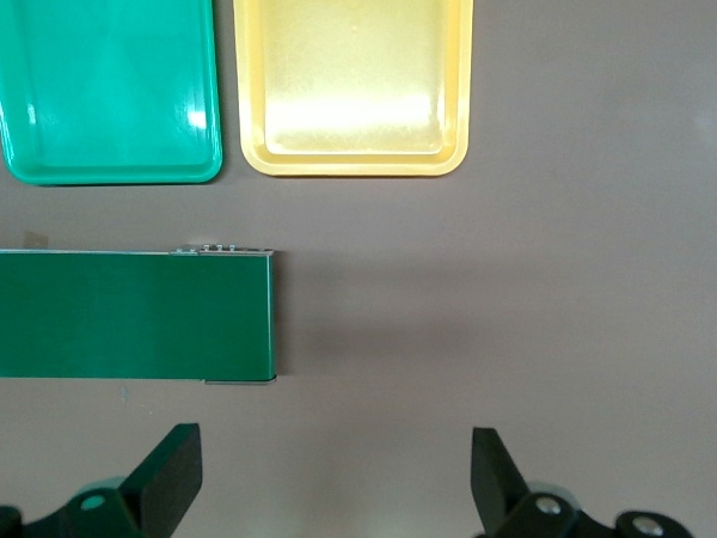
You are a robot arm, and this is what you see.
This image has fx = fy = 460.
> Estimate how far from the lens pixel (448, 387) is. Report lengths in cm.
62.6
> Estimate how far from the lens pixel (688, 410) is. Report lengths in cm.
63.1
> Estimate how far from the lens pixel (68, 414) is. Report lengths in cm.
63.5
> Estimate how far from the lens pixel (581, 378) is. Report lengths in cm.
62.2
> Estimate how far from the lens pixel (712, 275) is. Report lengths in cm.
59.4
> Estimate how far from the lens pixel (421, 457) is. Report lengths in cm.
64.6
